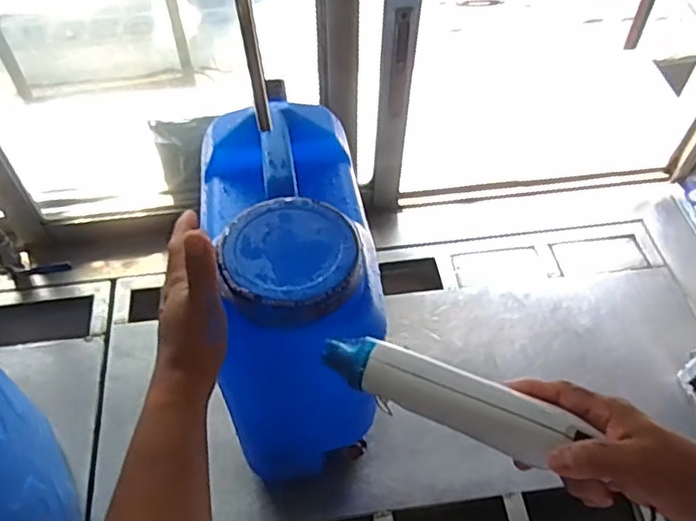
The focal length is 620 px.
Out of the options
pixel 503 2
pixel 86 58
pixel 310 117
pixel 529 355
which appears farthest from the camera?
pixel 503 2

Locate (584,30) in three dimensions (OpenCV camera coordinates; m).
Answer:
(0.743, -0.723, 1.961)

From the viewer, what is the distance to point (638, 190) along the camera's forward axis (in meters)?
1.117

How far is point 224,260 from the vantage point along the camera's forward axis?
51.7 centimetres

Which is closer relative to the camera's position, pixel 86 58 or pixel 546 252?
pixel 546 252

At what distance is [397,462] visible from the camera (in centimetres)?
81.8

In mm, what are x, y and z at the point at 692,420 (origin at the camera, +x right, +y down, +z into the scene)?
(472, 220, 856)

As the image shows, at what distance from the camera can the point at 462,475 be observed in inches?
31.92

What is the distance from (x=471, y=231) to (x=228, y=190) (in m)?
0.537

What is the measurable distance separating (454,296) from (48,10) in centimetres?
162.9

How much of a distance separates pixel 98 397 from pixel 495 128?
1.047 meters

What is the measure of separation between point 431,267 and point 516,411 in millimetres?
586

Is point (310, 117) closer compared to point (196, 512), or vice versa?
point (196, 512)

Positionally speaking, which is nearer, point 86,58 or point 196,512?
point 196,512

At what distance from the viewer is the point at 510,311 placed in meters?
0.958

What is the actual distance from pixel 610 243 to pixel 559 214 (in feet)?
0.318

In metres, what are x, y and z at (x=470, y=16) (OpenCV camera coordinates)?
(0.401, -0.804, 2.052)

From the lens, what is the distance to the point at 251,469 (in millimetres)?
804

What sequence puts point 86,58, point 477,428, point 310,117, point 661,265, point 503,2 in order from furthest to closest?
point 503,2 > point 86,58 > point 661,265 > point 310,117 > point 477,428

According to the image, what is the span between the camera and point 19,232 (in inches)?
39.99

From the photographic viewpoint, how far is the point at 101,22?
194.3 cm

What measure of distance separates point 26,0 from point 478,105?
1.363m

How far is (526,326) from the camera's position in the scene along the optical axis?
0.946 metres
